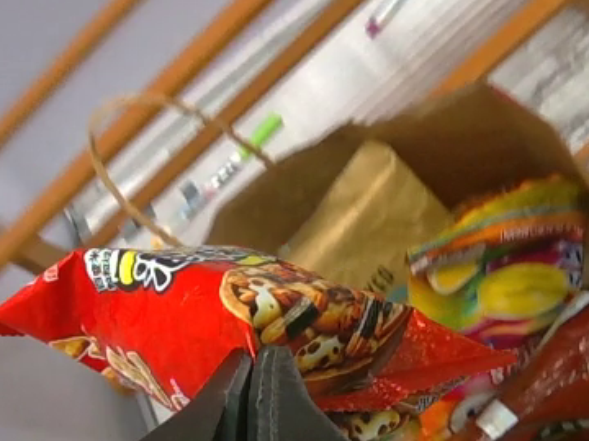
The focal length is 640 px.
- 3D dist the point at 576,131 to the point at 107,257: 19.1 in
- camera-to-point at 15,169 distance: 17.0 in
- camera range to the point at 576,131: 21.7 in
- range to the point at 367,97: 24.5 in
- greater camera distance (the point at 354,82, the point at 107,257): The point at 354,82
